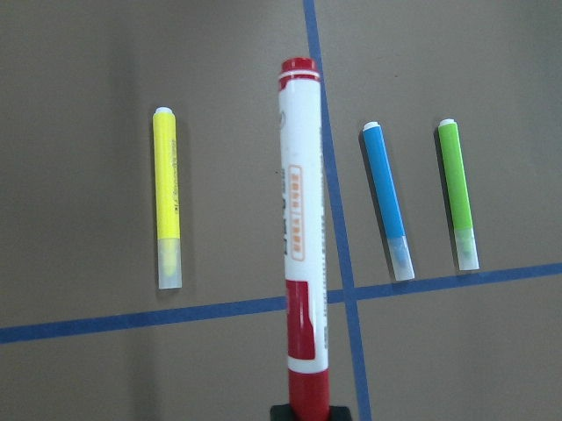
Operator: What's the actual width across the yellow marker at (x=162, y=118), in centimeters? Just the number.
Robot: 1.5
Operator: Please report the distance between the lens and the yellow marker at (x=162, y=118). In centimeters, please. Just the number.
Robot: 29.5
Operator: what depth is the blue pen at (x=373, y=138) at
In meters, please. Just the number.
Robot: 0.335
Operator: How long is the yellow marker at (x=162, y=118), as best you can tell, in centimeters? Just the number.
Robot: 13.0
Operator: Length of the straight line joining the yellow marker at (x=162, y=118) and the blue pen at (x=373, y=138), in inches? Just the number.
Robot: 6.6
